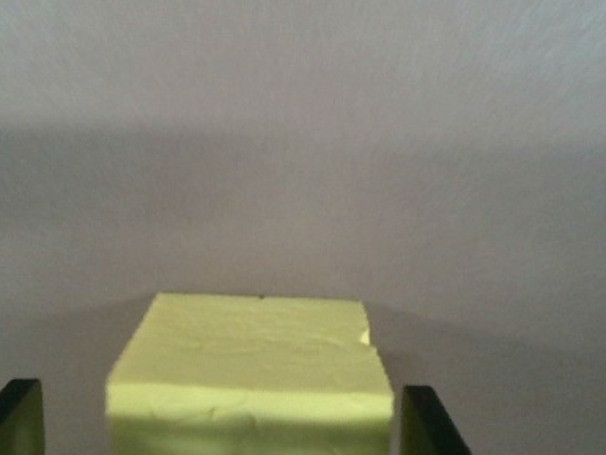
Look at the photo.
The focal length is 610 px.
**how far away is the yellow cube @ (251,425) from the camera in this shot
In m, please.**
About 0.13 metres.

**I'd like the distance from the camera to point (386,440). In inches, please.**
About 5 inches.

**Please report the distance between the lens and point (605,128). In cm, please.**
About 18 centimetres.

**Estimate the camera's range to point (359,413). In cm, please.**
About 13 centimetres.

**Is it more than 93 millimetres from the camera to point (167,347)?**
Yes.

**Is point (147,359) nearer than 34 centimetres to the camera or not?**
Yes.

